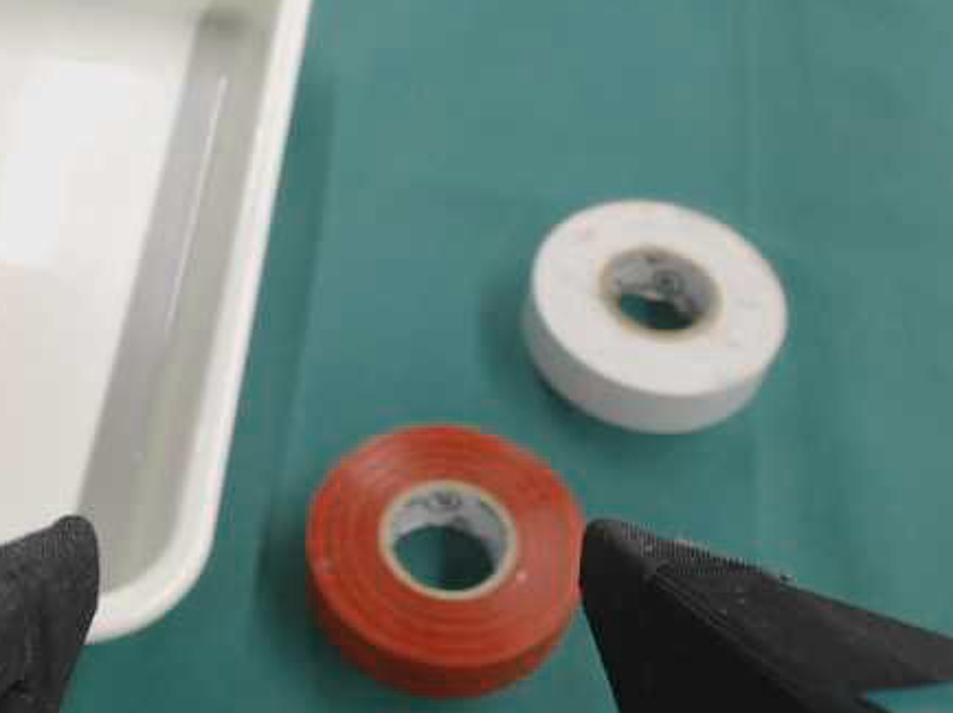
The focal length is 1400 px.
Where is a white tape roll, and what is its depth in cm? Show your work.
Position in the image: (659, 257)
Edge pixels: (531, 283), (776, 352)
Size in pixels = √((776 - 531)² + (352 - 283)²) = 255 px
Physical size ≈ 7.4 cm
Distance from the camera = focal length · physical size / size in pixels = 1400 · 7.4 / 255 = 40.6 cm
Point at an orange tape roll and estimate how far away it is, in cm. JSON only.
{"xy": [431, 641], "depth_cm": 34.5}
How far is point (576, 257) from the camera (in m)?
0.42
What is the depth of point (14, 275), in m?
0.42
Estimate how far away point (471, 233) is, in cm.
44.8
